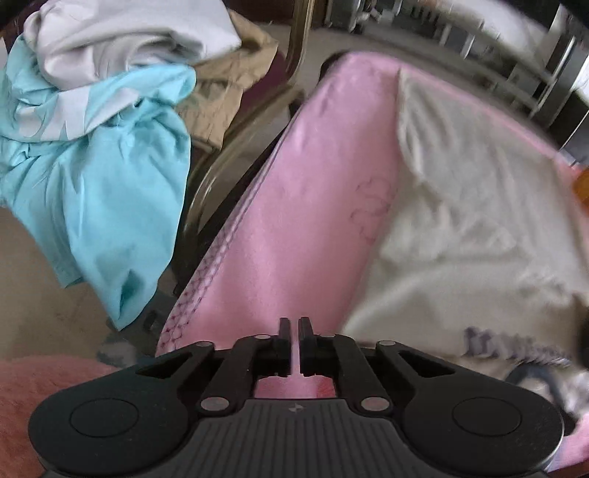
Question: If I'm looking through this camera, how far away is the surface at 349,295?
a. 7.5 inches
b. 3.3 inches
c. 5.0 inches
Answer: a

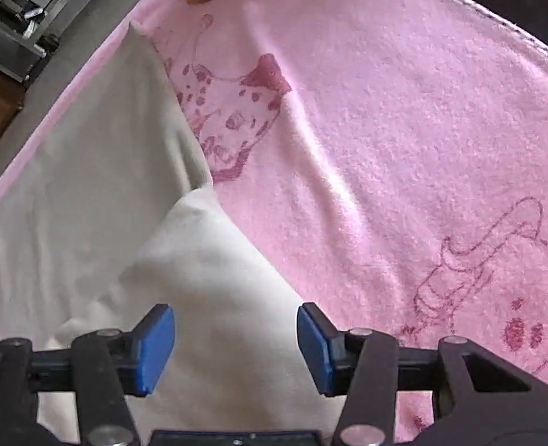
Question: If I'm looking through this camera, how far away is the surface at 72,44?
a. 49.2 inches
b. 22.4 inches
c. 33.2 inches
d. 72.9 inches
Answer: d

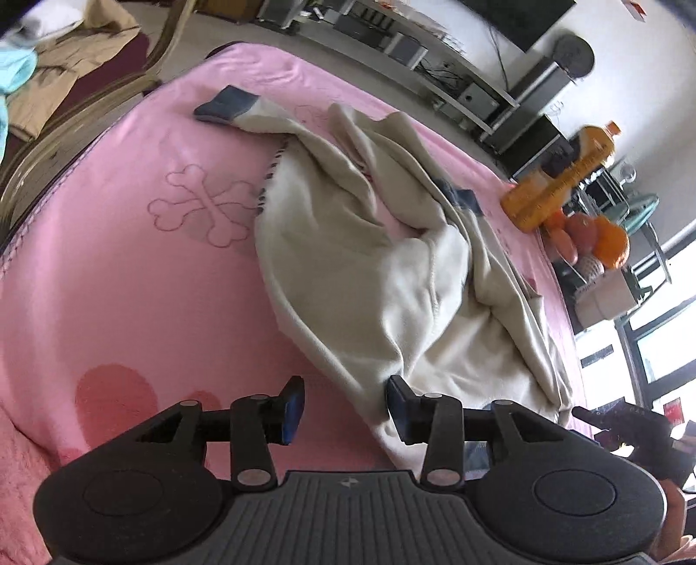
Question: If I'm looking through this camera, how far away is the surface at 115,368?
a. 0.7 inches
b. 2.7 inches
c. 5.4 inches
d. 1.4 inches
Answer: c

